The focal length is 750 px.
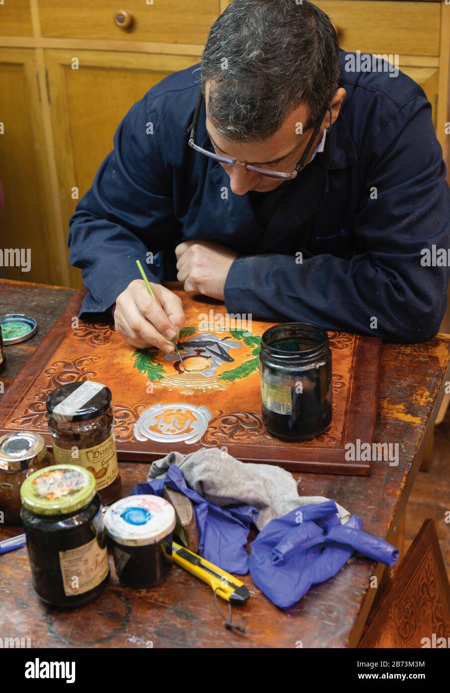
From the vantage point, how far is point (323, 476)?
1.22 meters

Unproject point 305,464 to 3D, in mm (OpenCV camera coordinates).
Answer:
(131, 192, 1219)

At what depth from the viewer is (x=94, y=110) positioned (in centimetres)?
300

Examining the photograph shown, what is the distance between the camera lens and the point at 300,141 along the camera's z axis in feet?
4.71

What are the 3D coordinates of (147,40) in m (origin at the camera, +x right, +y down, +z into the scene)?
(-0.29, -1.14, 2.80)

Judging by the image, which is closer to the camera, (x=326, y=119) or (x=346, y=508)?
(x=346, y=508)

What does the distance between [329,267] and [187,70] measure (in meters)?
0.64

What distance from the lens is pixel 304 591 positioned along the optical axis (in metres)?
0.99

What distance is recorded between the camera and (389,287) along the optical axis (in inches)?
62.9

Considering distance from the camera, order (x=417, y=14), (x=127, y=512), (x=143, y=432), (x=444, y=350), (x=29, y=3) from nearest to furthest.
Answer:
(x=127, y=512)
(x=143, y=432)
(x=444, y=350)
(x=417, y=14)
(x=29, y=3)

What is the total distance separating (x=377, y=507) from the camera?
3.76 feet

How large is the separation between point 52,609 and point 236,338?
769 millimetres

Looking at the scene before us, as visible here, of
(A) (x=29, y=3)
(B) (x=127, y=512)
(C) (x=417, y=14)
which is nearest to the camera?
(B) (x=127, y=512)

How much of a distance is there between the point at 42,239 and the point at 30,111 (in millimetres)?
557

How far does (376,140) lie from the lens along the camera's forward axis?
1.63m

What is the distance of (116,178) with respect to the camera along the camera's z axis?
1.84m

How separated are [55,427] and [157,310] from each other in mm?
484

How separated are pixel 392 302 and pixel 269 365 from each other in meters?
0.47

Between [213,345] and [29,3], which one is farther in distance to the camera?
[29,3]

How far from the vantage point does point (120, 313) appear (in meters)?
1.57

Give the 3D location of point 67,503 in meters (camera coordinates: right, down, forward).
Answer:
(-0.19, 0.19, 0.92)

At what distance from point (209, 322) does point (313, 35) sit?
25.0 inches
